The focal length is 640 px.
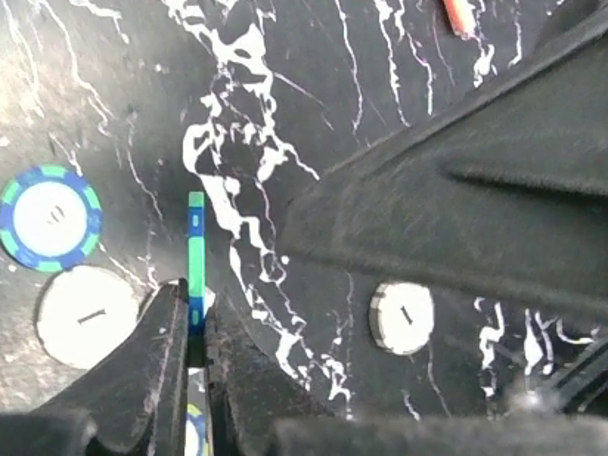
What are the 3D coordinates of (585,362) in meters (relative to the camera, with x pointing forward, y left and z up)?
(0.450, -0.182, -0.088)

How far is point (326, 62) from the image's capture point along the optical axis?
12.41 inches

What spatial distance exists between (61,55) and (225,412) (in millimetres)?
196

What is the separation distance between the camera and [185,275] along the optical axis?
266 mm

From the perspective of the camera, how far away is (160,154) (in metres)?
0.259

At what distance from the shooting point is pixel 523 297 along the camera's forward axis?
132 mm

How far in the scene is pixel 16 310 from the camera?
0.222 meters

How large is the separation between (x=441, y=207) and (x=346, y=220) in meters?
0.019

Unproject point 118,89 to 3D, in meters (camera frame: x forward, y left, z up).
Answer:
(0.248, 0.074, 0.056)

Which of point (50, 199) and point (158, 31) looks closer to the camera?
point (50, 199)

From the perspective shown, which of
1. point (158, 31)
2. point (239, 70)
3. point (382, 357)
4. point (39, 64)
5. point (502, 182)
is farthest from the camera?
point (382, 357)

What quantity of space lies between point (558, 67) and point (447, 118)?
2.3 cm

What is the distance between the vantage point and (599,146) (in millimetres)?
133

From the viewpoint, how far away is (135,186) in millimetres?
252

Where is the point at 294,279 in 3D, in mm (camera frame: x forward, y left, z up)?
(302, 6, -24)

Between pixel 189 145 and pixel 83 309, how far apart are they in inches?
3.23

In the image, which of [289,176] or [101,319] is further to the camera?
[289,176]

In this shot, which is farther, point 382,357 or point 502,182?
point 382,357

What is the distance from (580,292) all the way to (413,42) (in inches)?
9.79

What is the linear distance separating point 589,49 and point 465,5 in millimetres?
247

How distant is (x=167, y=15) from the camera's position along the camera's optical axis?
26.2 cm

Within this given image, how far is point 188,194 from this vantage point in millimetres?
267

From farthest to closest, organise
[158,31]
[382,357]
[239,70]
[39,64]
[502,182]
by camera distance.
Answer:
[382,357]
[239,70]
[158,31]
[39,64]
[502,182]
